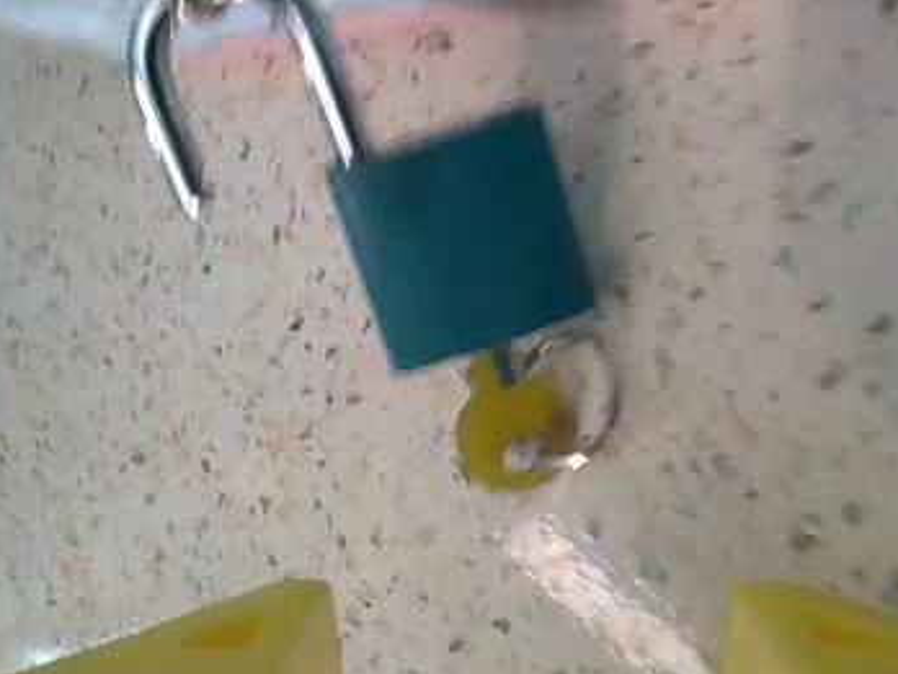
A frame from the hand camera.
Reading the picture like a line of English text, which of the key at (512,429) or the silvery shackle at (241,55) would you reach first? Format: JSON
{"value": "the silvery shackle"}
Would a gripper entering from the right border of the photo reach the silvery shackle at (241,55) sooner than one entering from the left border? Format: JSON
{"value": "no"}
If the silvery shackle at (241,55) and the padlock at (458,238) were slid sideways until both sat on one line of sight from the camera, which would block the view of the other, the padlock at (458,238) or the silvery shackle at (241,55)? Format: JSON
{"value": "the padlock"}
